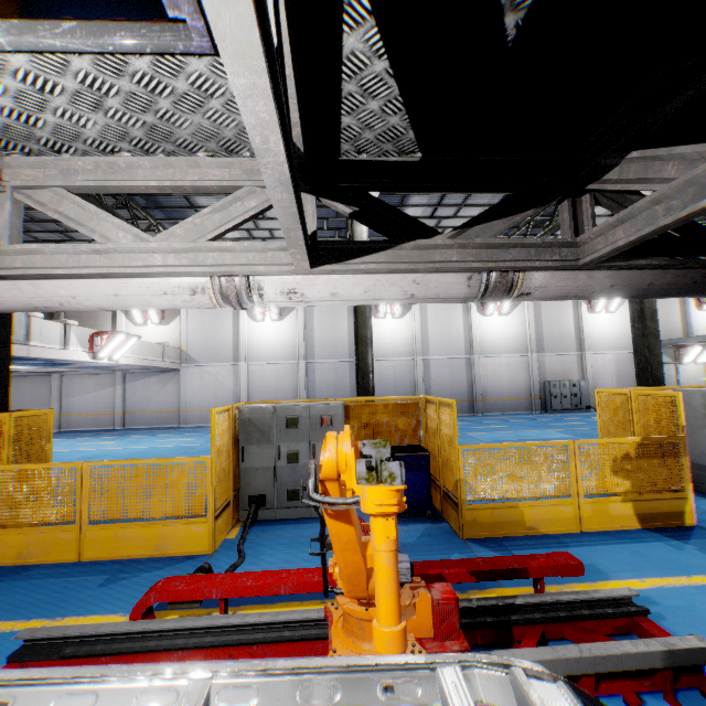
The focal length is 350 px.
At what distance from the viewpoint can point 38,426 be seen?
7.12 m

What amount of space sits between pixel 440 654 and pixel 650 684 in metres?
3.41

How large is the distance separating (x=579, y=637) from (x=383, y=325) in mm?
21606

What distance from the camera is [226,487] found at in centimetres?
636

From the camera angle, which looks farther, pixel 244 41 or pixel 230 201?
pixel 230 201

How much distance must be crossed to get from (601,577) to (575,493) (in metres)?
1.56

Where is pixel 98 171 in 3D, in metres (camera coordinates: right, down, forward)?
(-1.74, -1.24, 2.42)

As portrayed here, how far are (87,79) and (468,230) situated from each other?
2351 millimetres

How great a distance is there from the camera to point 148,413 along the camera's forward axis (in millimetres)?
23391

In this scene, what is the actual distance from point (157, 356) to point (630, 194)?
74.4 feet

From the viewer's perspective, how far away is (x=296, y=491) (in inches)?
270

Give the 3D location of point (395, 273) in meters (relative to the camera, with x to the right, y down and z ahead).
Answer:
(0.31, -0.58, 2.58)

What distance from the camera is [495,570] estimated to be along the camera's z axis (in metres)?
3.70

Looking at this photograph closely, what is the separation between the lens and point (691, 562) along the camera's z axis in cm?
484

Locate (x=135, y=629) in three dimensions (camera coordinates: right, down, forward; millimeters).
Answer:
(-2036, 2582, 3299)

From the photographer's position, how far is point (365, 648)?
2.83 meters

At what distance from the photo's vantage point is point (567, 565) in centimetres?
374

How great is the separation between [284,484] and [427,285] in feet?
18.3

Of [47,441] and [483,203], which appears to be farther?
[483,203]

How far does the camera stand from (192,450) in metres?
14.5

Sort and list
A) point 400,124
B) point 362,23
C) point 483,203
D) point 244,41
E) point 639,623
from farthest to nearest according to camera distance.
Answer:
point 483,203, point 639,623, point 400,124, point 362,23, point 244,41

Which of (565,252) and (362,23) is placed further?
(565,252)

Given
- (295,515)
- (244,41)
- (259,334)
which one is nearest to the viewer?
(244,41)
